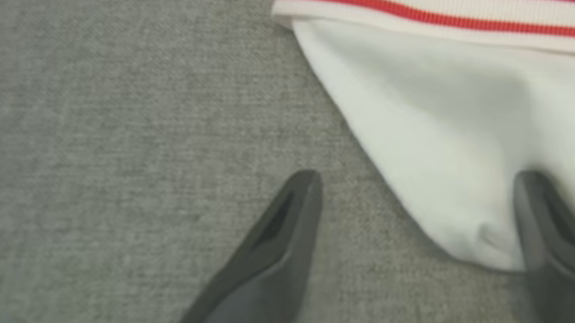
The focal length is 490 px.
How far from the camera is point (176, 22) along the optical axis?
131 mm

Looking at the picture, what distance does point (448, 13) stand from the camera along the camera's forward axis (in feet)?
0.38

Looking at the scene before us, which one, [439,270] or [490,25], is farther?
[490,25]

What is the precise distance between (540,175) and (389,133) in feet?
0.11

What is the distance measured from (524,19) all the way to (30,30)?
12.2 cm

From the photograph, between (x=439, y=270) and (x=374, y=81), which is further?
(x=374, y=81)

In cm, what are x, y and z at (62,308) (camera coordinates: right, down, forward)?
(-3.9, 2.6, 9.7)

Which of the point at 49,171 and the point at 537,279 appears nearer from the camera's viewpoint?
the point at 537,279

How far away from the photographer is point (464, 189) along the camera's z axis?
0.10 meters

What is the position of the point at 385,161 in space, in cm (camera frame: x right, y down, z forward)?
(2.1, 0.0, 10.2)

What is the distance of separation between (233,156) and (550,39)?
0.08m

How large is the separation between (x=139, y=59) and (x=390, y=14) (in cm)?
6.1

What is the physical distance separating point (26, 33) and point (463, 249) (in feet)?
0.38

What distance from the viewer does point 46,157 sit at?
114mm

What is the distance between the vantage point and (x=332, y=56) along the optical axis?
11.7 centimetres

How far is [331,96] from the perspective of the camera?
113 mm

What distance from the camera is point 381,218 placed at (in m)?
0.10

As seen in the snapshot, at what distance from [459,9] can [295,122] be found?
0.05 meters

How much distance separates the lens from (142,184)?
10.8 centimetres

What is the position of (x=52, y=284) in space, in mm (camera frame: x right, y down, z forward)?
(-42, 22, 100)

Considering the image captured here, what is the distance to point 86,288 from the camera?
0.10m
